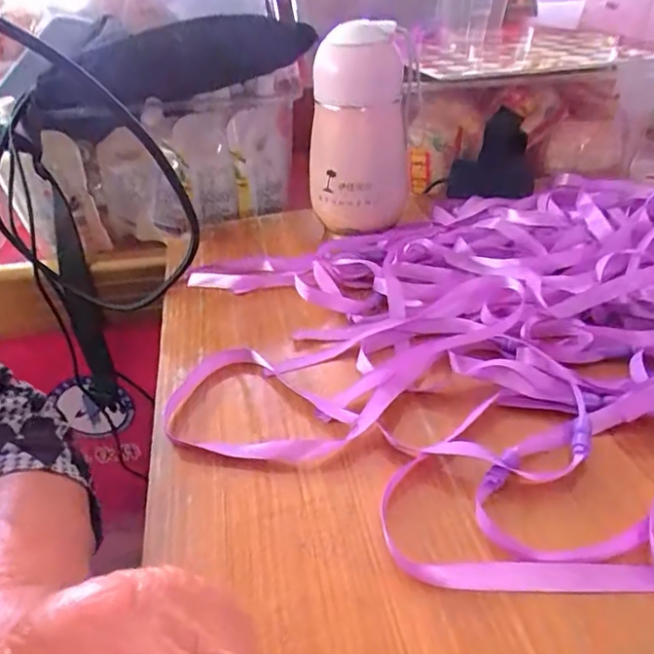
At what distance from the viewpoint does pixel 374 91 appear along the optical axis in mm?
421

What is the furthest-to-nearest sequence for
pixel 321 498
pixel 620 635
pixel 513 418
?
1. pixel 513 418
2. pixel 321 498
3. pixel 620 635

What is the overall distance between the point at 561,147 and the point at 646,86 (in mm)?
90

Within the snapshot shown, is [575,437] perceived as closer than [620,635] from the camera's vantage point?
No

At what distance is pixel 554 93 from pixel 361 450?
43.0 cm

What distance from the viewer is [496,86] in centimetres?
53.4

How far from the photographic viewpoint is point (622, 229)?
34.9 cm

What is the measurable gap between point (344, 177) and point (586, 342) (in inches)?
8.26

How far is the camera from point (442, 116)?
1.714 feet

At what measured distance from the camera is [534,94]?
0.56 meters

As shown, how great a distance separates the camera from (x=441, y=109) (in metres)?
0.51

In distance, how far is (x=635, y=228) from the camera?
0.35 m

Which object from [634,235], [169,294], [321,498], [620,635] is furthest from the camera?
[169,294]

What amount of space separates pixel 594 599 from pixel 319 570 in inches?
4.08

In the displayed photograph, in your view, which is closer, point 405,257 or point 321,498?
point 321,498

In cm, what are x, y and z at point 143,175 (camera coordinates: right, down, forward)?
(-17.2, -14.2, 52.2)

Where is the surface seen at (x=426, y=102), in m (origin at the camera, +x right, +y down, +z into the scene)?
(0.091, -0.206, 0.512)

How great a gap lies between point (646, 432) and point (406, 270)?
0.17 meters

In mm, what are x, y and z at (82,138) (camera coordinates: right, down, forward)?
(-225, -173, 513)

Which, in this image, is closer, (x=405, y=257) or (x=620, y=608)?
(x=620, y=608)

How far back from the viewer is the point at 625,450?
0.873 feet

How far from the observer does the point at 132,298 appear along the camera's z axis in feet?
1.72

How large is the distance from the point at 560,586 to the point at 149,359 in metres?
0.44
